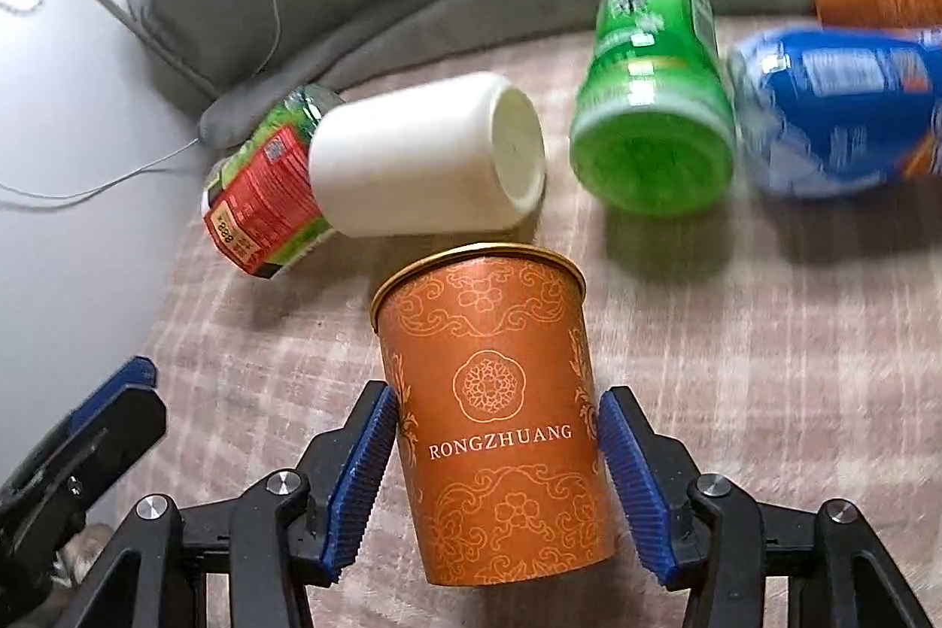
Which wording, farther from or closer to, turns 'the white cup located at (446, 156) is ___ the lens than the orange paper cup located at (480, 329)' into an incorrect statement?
closer to
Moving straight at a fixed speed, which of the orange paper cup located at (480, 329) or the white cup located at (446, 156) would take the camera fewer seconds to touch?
the orange paper cup
